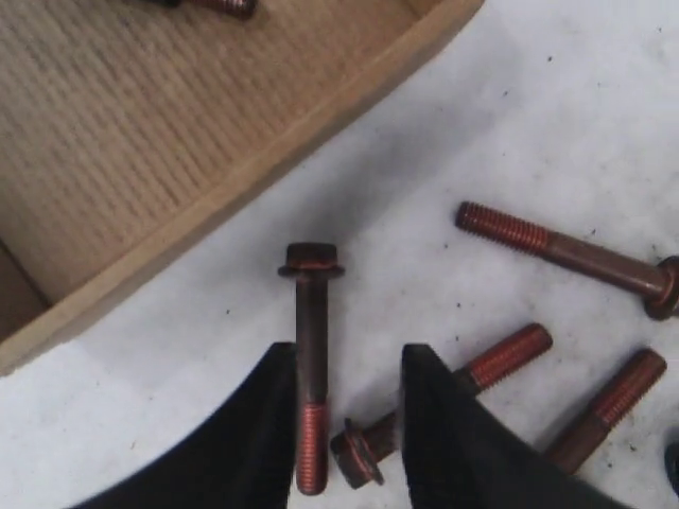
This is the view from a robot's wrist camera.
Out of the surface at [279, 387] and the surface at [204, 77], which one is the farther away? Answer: the surface at [204, 77]
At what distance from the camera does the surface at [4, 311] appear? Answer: 150 mm
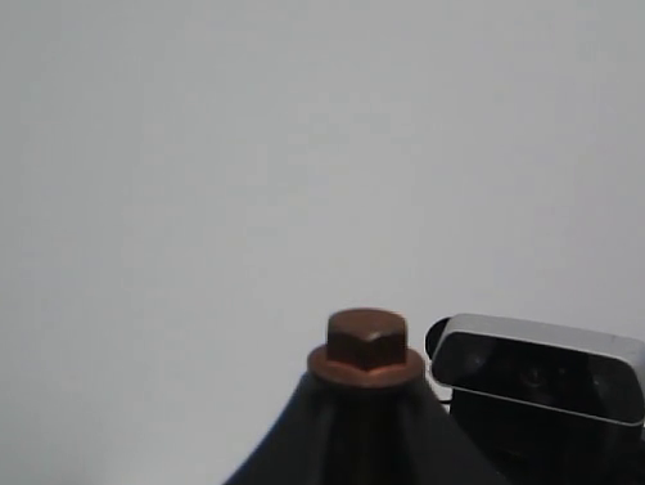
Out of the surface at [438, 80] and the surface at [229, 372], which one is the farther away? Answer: the surface at [229, 372]
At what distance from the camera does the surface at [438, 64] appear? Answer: 651 mm
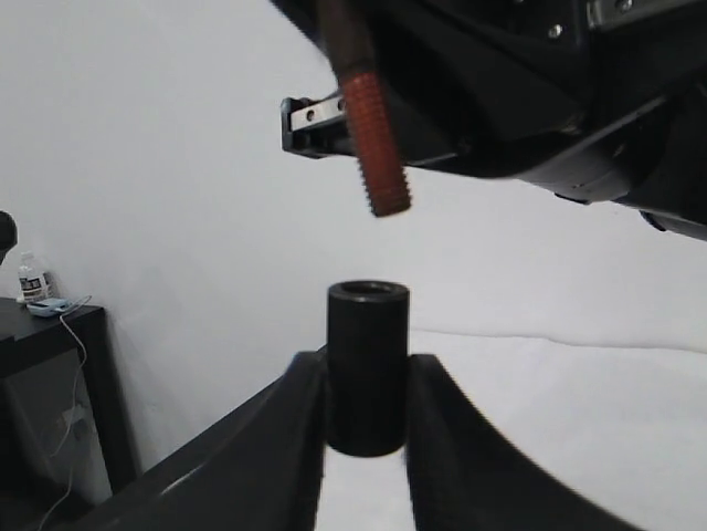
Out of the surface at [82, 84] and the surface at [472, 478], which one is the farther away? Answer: the surface at [82, 84]
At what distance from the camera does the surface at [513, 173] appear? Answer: 158 mm
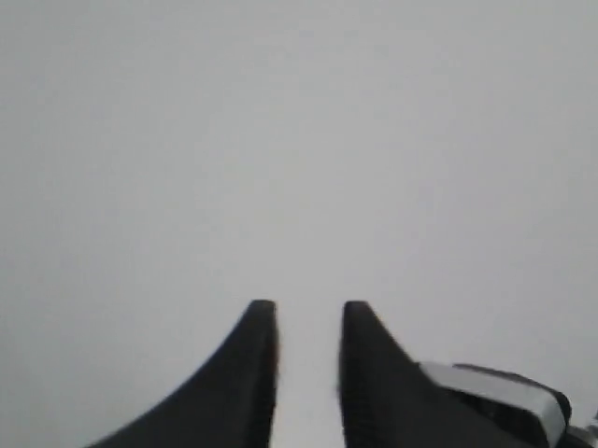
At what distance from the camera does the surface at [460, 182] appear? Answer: 516 mm
